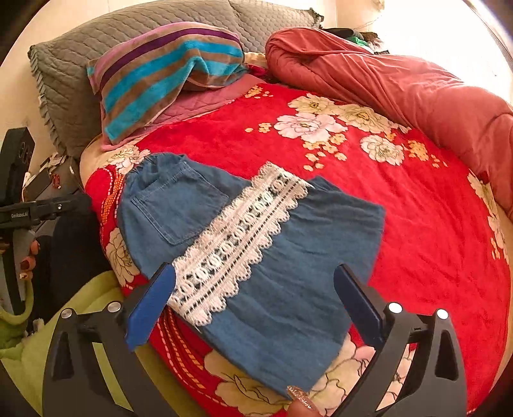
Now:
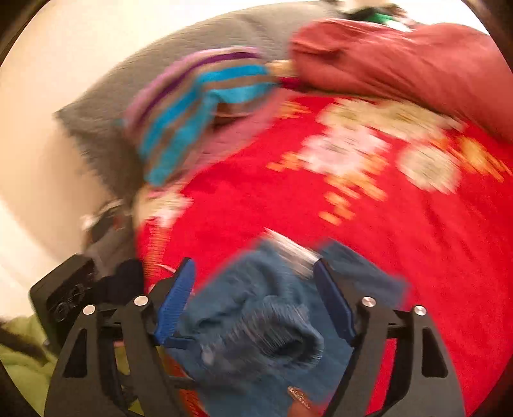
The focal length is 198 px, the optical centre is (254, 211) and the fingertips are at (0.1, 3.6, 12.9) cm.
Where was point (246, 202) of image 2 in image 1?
[217, 151]
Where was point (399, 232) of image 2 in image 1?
[365, 184]
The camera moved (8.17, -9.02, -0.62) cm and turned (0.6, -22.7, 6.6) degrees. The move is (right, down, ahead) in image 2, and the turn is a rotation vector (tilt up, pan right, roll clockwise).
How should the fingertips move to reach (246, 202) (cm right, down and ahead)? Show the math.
Same point in image 1: (217, 151)
Lens distortion: small
Corrected for the turn = (217, 151) rotated by (-0.6, 22.7, -6.6) degrees = (290, 153)
Shift in y = 153 − 202 = -49 px
Pixels from centre = 153 − 211 = -58 px
Depth = (focal length × move down − pixels from centre × move ahead) ÷ shift = (198 × (-9.02) − (-58) × (-0.62)) ÷ (-49) = (-1785.96 − 35.96) ÷ (-49) = -1821.92 ÷ (-49) = 37.2 cm
Right of the camera = (x − centre x) × depth ÷ focal length = (246 − 254) × 37.2 ÷ 198 = -1.5 cm
Down from the camera = (y − centre y) × depth ÷ focal length = (202 − 211) × 37.2 ÷ 198 = -1.7 cm
Offset = (right, down, depth) − fingertips = (-1.5, -1.7, 37.2) − (0.1, 3.6, 12.9) = (-1.6, -5.3, 24.3) cm
Between the fingers? no
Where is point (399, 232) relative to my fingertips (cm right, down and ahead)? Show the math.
Same point in image 1: (365, 184)
Lens distortion: too large to triangulate
Estimated depth ≈ 19.3 cm
Right of the camera ≈ 17.9 cm
Down from the camera ≈ 2.7 cm
Offset = (right, down, depth) − fingertips = (17.9, 2.7, 19.3) − (0.1, 3.6, 12.9) = (17.8, -0.9, 6.4) cm
Between the fingers? no
